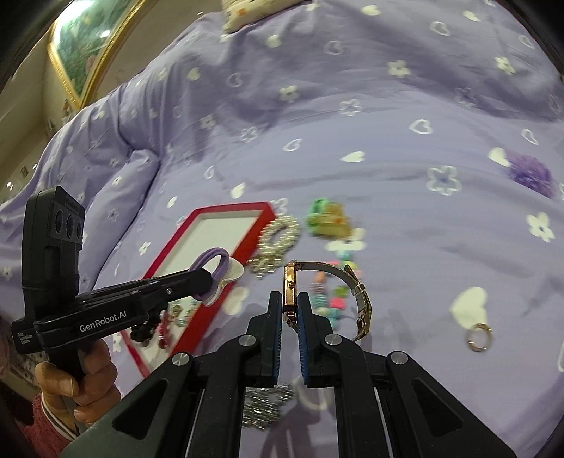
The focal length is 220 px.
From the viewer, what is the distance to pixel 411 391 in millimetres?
50

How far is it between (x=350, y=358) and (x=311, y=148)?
1.197 feet

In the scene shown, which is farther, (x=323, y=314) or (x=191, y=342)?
(x=191, y=342)

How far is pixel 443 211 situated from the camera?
189mm

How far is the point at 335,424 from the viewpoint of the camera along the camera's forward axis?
0.380 feet

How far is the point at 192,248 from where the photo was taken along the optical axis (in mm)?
373

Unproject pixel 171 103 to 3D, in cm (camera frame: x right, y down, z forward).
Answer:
(-34.8, -42.1, 49.2)

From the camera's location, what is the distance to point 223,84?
0.42 meters

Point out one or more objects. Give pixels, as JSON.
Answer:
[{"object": "purple scrunchie", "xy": [531, 173]}, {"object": "gold ring", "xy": [479, 336]}]

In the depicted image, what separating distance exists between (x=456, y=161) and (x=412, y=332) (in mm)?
241

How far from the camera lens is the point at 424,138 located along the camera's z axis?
26.4 centimetres

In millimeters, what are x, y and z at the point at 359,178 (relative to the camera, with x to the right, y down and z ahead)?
(99, -87, 275)

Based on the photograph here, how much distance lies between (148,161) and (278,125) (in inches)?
21.88

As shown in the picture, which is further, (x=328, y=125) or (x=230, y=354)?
(x=328, y=125)

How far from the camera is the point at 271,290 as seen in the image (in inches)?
9.21

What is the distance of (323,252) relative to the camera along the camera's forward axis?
23.7 cm

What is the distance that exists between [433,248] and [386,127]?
24.8cm

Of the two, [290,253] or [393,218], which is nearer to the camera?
[393,218]
